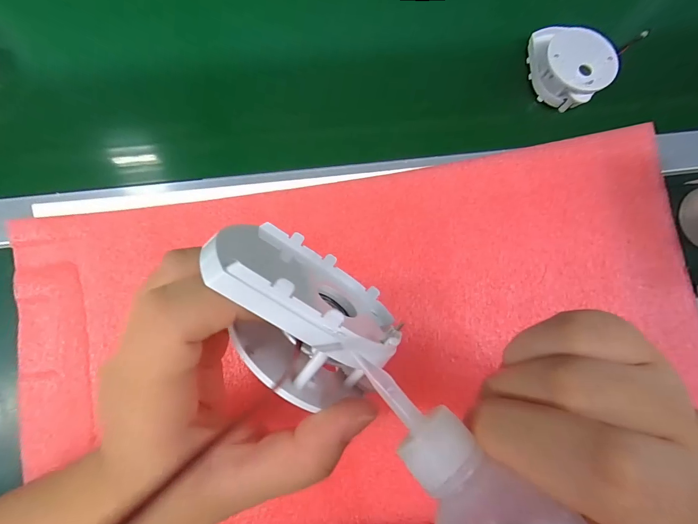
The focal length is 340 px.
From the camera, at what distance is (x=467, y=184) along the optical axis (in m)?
0.290

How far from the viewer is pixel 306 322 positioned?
10.4 centimetres

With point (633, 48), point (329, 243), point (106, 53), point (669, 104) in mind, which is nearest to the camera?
point (329, 243)

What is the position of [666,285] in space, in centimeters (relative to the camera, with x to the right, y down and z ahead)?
(26.4, 2.0, 28.4)

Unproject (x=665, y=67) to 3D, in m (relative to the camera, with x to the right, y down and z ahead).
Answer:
(0.520, -0.318, 0.562)

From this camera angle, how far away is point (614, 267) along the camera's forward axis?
284 millimetres

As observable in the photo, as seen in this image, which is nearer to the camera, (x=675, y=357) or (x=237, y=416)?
(x=237, y=416)

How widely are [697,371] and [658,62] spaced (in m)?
0.580

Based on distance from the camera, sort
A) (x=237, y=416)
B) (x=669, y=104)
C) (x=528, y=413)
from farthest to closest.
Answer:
1. (x=669, y=104)
2. (x=237, y=416)
3. (x=528, y=413)

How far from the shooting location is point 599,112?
2.266ft

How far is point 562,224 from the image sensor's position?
0.945 feet

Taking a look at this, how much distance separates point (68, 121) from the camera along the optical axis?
771 mm

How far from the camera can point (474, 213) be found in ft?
0.947

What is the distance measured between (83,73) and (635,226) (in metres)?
0.969

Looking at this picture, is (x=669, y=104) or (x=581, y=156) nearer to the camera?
(x=581, y=156)

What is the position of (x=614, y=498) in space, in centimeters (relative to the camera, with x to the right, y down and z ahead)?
(5.3, 4.7, 6.8)

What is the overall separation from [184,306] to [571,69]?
1.184ft

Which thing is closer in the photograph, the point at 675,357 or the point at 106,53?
the point at 675,357

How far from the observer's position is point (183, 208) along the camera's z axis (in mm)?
268

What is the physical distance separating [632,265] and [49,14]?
0.973 meters

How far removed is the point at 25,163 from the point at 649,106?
1.273m

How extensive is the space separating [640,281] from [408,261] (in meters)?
0.193

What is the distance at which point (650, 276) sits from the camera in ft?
0.934
